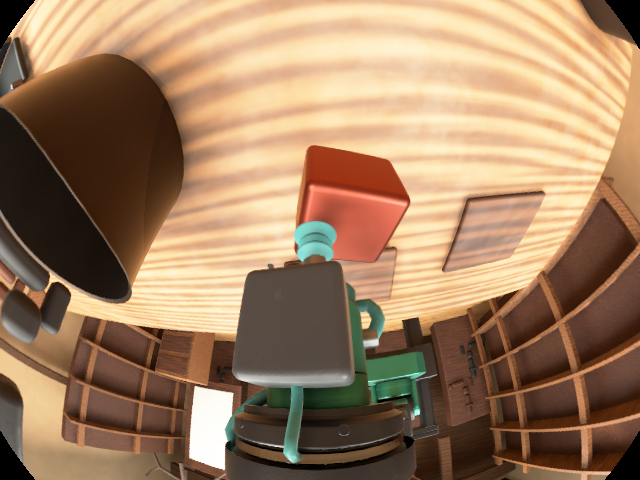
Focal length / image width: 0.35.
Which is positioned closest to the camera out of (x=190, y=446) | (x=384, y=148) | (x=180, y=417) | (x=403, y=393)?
(x=384, y=148)

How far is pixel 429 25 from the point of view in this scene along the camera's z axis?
11.4 cm

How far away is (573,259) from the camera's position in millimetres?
1022

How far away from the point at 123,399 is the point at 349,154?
361.3 cm

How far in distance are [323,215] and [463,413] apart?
3.790m

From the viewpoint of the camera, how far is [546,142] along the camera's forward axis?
0.178 m

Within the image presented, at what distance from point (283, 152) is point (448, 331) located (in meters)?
3.808

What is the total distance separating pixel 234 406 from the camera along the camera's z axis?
235.1 cm

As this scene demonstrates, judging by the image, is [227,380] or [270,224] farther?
[227,380]

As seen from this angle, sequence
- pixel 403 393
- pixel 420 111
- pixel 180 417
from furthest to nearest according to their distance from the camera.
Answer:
1. pixel 180 417
2. pixel 403 393
3. pixel 420 111

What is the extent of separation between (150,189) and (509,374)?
3.642 metres

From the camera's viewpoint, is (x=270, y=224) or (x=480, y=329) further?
(x=480, y=329)

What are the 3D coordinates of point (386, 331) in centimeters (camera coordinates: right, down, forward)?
(105.8, 145.6, 326.2)

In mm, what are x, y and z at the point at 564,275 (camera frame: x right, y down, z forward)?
(2213, 321, 1136)

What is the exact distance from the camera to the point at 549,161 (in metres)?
0.198

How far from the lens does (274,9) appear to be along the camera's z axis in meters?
0.110

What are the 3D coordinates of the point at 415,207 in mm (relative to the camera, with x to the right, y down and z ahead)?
(126, -43, 276)

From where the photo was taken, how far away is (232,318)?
1.791 feet

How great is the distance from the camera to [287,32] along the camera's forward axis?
128 mm

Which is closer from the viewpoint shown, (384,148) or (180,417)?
(384,148)

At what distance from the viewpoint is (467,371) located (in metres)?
2.473

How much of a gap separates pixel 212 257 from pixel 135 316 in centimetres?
65.5

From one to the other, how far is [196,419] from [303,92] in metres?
3.876
